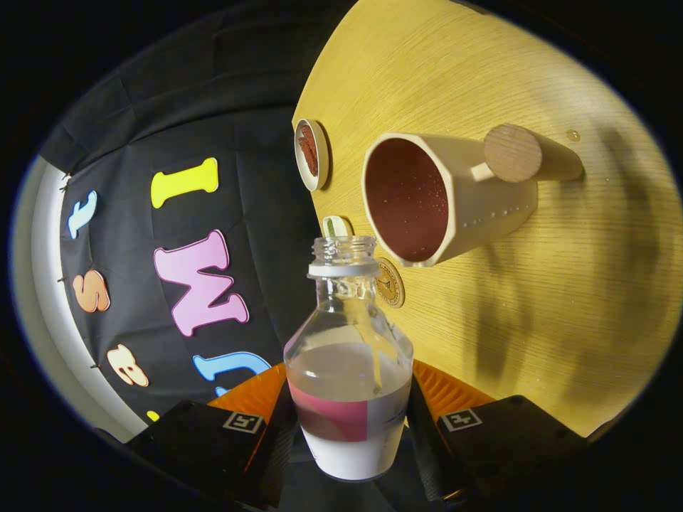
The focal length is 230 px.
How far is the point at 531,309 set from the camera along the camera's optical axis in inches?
6.20

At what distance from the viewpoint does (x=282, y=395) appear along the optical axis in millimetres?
94

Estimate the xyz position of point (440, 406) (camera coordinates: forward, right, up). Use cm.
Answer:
(7.5, 4.3, -7.6)

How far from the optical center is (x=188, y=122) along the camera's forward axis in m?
0.691

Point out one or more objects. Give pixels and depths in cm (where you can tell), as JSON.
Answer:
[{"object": "cream cup", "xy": [441, 199]}, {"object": "small round coaster", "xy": [389, 281], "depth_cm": 38.9}, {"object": "small round white dish", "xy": [311, 153]}, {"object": "clear bottle", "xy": [348, 369]}, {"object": "white bottle cap", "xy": [336, 226], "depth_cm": 53.2}, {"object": "yellow wooden table", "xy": [569, 285]}]

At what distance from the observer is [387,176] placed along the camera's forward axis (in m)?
0.128

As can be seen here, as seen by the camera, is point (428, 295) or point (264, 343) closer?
point (428, 295)

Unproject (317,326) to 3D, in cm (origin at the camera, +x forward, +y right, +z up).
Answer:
(9.9, -1.1, -3.6)

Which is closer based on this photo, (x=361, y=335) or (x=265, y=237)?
(x=361, y=335)

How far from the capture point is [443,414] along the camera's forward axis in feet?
0.225

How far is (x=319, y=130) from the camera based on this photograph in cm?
46.5

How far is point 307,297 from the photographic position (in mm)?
758

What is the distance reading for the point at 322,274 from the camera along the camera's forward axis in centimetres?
9.9

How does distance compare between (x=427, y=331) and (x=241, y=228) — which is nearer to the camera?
(x=427, y=331)

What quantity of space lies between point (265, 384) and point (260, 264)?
66.8 cm

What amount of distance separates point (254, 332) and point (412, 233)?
71.2 cm

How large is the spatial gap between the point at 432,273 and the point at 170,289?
2.592 ft

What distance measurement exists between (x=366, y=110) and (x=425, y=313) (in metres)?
0.395
